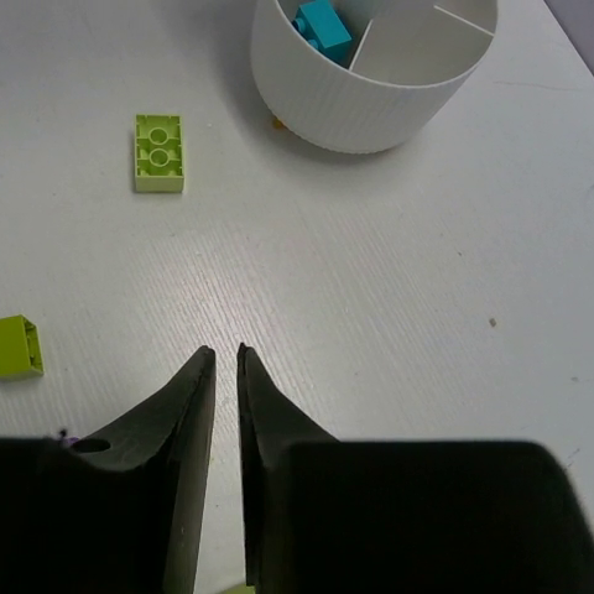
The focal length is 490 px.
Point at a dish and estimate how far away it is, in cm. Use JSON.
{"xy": [358, 104], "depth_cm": 28.9}
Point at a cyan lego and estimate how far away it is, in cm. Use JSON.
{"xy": [323, 25], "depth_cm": 27.8}
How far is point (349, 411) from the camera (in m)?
0.318
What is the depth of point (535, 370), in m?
0.347
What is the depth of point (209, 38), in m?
0.372
